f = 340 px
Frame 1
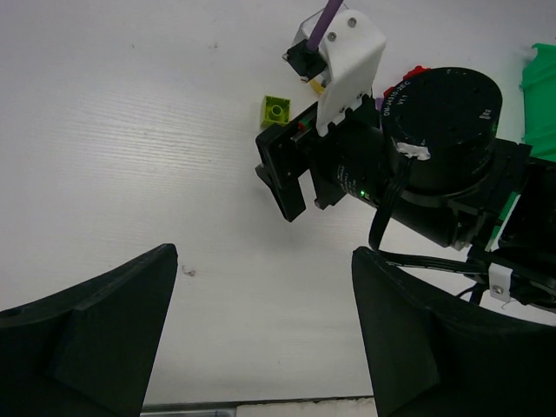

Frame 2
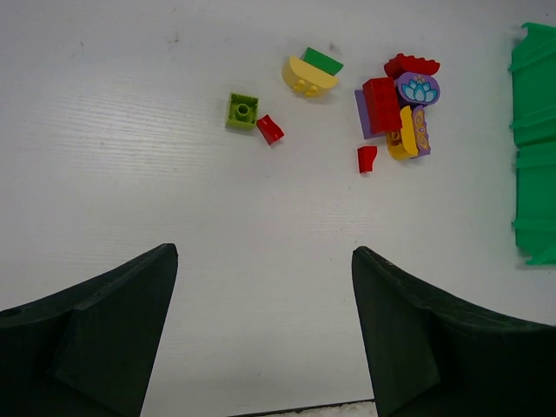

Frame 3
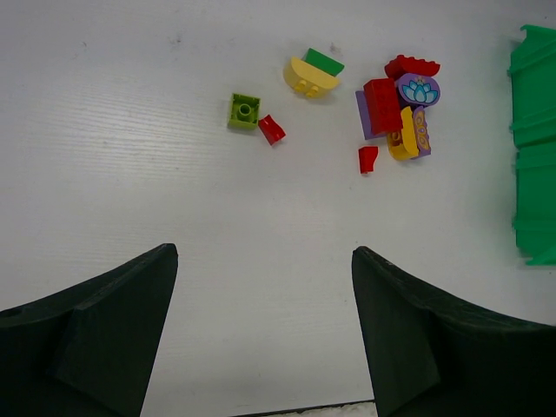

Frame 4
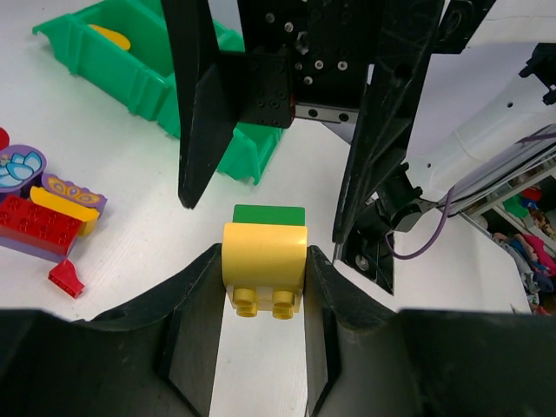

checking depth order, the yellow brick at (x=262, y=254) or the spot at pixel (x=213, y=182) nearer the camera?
The yellow brick at (x=262, y=254).

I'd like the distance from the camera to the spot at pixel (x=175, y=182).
45.1 centimetres.

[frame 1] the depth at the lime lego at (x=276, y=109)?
40.8 centimetres.

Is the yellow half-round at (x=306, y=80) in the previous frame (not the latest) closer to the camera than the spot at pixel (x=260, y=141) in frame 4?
Yep.

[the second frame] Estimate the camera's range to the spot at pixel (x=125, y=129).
35.3 centimetres.

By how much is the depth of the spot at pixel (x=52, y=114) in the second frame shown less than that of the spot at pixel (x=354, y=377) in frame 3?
7.3 centimetres.

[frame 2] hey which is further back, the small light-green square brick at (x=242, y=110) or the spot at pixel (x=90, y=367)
The small light-green square brick at (x=242, y=110).

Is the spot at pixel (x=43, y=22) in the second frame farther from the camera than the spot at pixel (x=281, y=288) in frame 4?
Yep.

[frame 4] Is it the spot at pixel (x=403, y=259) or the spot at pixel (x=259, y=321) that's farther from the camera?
The spot at pixel (x=403, y=259).

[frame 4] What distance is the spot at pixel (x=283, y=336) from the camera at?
41.5 centimetres.

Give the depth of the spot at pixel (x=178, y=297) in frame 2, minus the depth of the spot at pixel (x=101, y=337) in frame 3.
27.3 centimetres.

